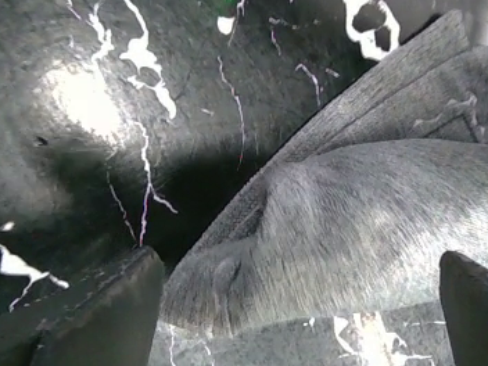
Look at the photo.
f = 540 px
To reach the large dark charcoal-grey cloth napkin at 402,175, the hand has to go right.
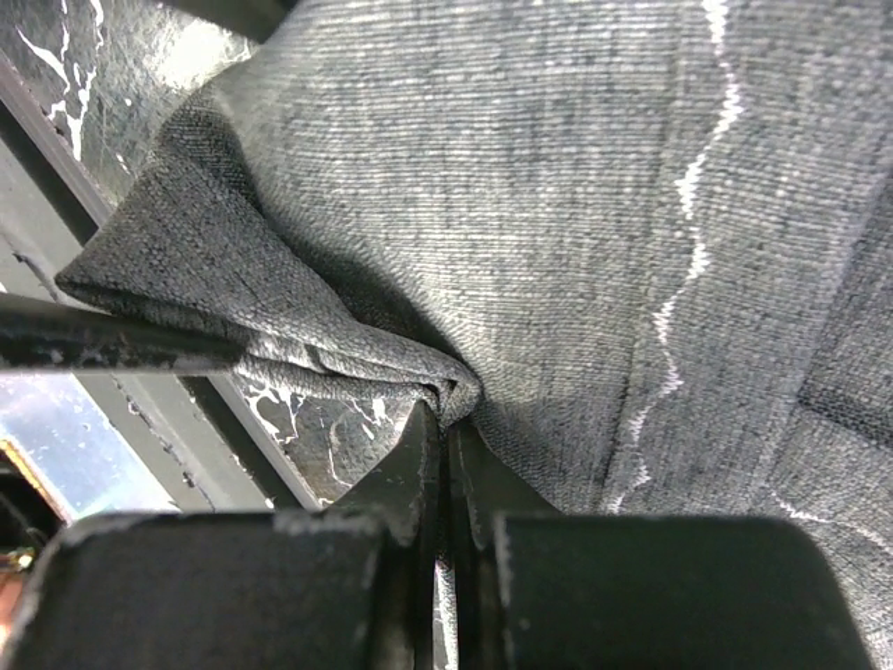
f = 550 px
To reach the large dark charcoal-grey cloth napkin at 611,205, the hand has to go right.
